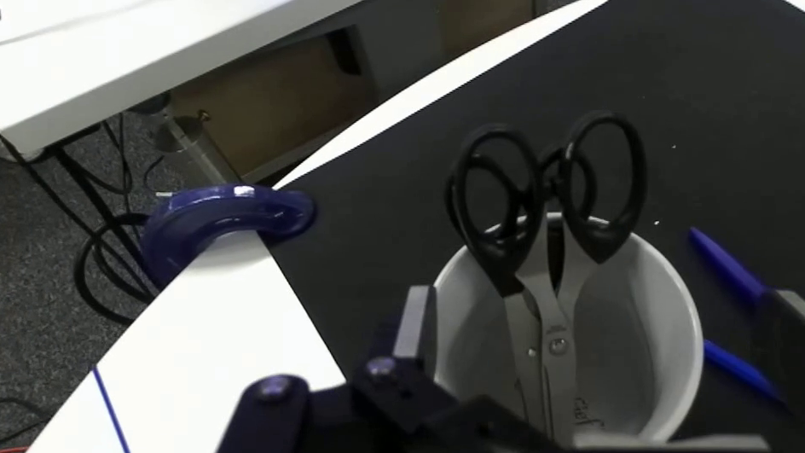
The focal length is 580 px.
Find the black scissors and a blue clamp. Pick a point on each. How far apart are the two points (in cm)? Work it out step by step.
Black scissors: at (508, 246), depth ≈ 19.1 cm
Blue clamp: at (209, 212), depth ≈ 32.0 cm
Gap in the image plane ≈ 15.8 cm
Depth gap = 32.0 - 19.1 = 12.9 cm
Straight-line distance = sqrt(gap in the image plane^2 + depth gap^2) = sqrt(15.8^2 + 12.9^2) = 20.4 cm
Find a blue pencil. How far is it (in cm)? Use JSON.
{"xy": [118, 432], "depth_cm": 28.8}
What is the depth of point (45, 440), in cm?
29.0
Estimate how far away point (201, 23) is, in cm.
40.8
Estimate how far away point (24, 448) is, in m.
1.03
